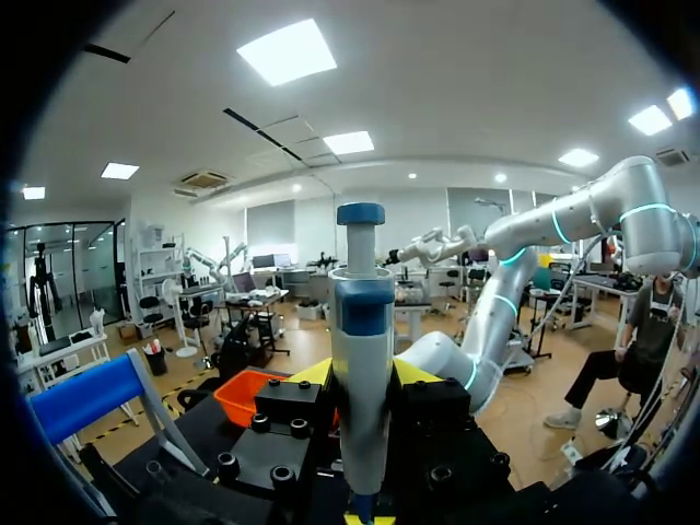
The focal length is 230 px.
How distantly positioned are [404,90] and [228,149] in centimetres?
227.7

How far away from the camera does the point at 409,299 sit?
1706mm

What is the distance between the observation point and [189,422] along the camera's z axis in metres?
0.384

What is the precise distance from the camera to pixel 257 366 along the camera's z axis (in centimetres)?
211.4

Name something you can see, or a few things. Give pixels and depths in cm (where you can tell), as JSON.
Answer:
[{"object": "bin", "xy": [246, 394], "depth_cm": 53.0}, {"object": "pipette", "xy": [363, 361]}]

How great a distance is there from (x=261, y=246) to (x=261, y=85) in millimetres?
4584

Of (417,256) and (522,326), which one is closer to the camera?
(417,256)

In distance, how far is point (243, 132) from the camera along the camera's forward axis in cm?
207.8

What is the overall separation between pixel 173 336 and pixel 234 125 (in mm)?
3199

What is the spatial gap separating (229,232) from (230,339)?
5.485m

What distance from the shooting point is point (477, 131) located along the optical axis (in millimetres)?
2245

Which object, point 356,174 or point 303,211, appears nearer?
point 356,174

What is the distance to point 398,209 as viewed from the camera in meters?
4.908

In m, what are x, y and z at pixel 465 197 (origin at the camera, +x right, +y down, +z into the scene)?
(2.353, -1.731, 4.679)

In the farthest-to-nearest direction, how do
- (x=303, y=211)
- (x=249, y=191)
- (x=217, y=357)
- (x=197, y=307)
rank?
(x=303, y=211), (x=249, y=191), (x=197, y=307), (x=217, y=357)

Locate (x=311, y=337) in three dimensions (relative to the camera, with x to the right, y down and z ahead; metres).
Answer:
(-0.674, 0.857, 3.010)

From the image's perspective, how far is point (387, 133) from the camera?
2.543m

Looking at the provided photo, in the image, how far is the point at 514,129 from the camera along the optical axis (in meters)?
1.967
